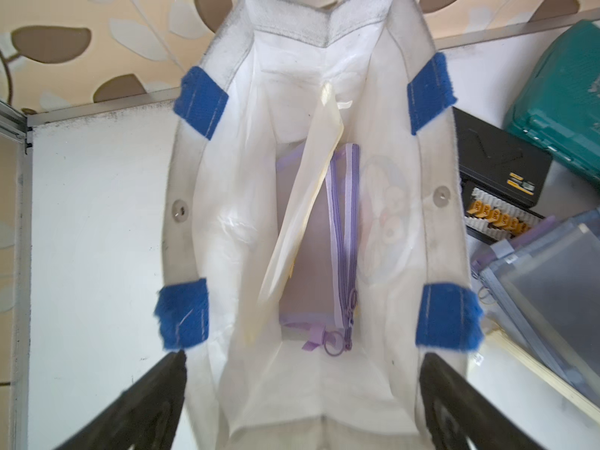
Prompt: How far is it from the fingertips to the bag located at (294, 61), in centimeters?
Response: 22.7 centimetres

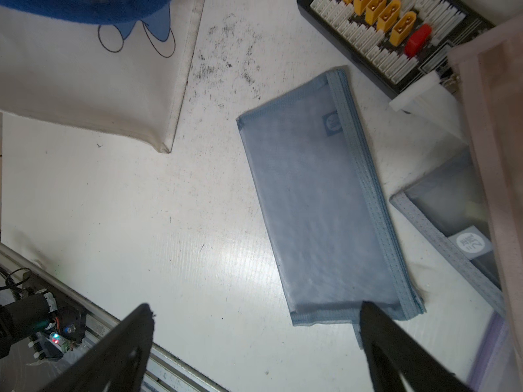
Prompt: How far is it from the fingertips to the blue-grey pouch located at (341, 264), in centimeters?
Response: 15.2 centimetres

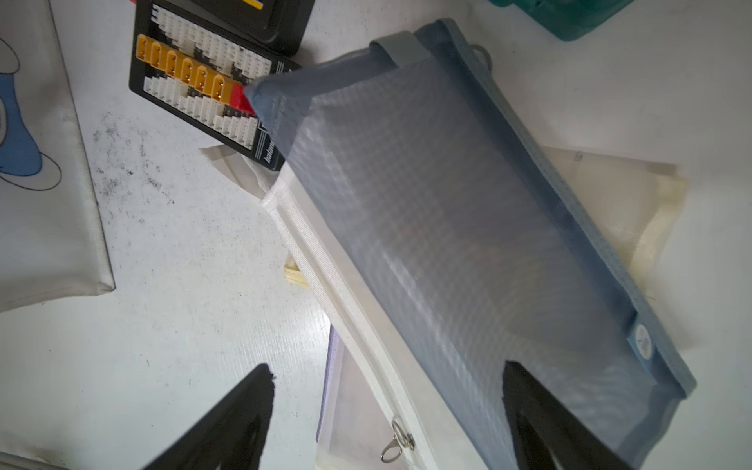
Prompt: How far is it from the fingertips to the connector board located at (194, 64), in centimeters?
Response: 21.7 centimetres

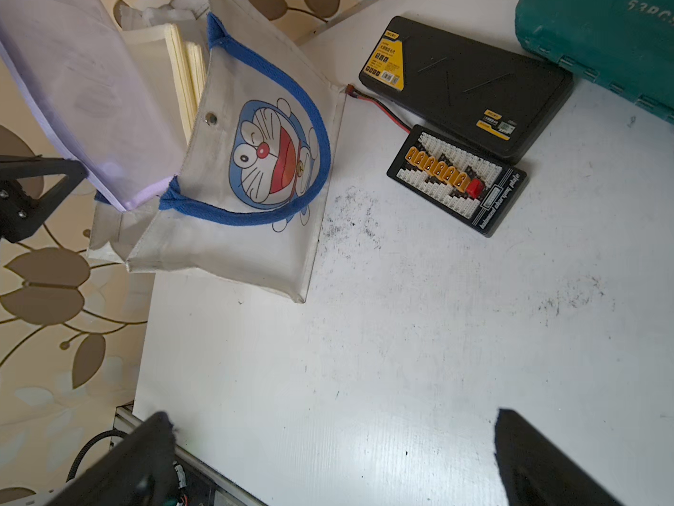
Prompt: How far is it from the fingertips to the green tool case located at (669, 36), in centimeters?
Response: 34.3 centimetres

